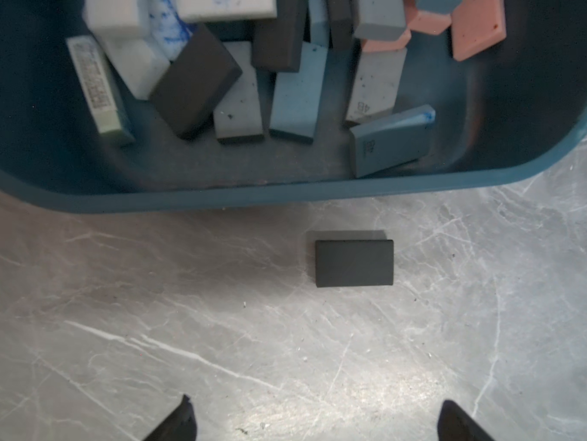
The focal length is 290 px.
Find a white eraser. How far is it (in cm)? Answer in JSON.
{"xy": [115, 18], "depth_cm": 12.4}
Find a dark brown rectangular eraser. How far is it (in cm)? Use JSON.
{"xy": [186, 95], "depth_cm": 14.1}
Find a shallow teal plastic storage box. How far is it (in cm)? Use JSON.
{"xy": [516, 101], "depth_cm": 14.9}
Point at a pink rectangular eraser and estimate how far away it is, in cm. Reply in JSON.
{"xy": [479, 18], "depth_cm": 15.4}
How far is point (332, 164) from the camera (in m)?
0.17
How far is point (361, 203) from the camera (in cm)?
17.2
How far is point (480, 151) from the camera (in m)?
0.16
